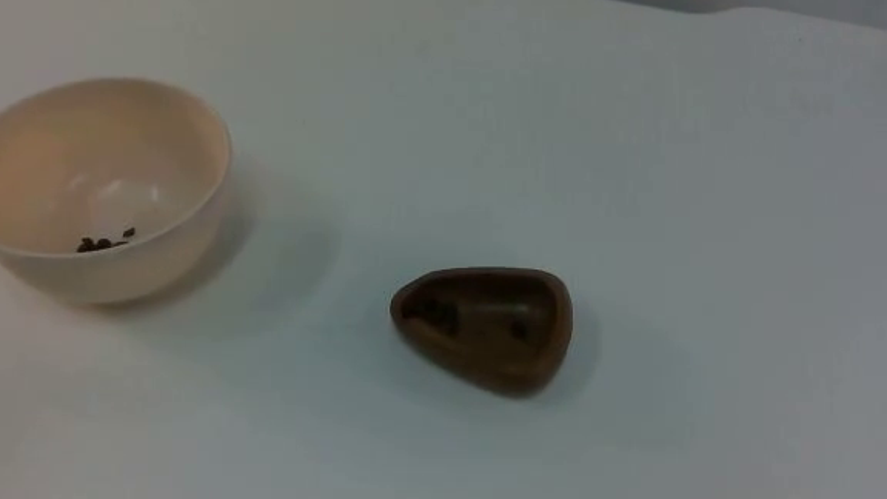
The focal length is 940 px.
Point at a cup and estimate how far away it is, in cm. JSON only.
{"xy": [485, 327], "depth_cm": 49.6}
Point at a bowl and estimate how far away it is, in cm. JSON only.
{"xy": [91, 187], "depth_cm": 56.1}
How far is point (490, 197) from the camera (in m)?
0.573
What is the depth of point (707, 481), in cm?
44.0
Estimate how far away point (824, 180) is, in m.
0.578
